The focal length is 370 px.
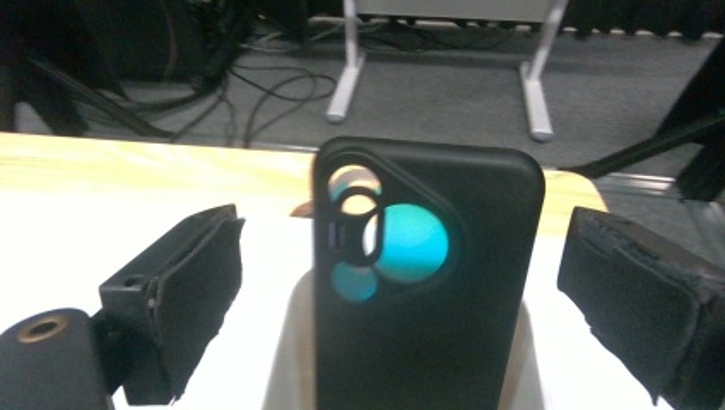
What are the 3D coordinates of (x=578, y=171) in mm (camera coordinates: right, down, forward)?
(688, -103, 1171)

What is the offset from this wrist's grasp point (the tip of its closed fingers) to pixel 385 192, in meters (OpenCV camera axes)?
(-0.001, -0.011, 0.011)

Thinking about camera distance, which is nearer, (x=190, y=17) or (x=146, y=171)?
(x=146, y=171)

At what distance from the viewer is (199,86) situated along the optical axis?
151.6cm

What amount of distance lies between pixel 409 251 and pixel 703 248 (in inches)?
50.99

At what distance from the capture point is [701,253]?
1.013m

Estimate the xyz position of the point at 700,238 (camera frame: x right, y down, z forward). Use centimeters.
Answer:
(95.7, 9.7, 104.4)

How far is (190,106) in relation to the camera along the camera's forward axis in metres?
1.492

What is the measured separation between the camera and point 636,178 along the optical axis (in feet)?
3.901

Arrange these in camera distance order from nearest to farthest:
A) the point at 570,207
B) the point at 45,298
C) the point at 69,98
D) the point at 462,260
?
the point at 462,260 → the point at 45,298 → the point at 570,207 → the point at 69,98

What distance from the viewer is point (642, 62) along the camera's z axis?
5.380 feet

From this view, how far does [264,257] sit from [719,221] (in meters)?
1.369

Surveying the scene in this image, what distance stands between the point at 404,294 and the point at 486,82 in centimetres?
160.6

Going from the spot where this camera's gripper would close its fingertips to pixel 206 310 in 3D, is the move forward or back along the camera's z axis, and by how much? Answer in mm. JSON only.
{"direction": "back", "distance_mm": 36}

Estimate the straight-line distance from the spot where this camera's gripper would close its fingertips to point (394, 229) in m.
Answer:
0.016

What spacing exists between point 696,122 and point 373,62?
46.02 inches

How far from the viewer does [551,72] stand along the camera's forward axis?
1596 millimetres

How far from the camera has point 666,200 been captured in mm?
1135

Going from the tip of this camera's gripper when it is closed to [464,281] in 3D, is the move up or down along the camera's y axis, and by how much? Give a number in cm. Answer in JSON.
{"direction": "down", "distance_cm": 2.0}

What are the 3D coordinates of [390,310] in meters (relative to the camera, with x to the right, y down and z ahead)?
(0.011, 0.039, 0.136)

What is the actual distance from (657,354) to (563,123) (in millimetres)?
1523

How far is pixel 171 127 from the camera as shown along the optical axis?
1409 millimetres

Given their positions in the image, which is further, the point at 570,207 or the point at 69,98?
the point at 69,98

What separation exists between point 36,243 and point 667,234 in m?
1.371

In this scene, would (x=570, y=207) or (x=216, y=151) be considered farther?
(x=216, y=151)

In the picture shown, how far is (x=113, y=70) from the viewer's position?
1.222 metres

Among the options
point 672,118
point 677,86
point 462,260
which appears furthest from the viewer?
point 677,86
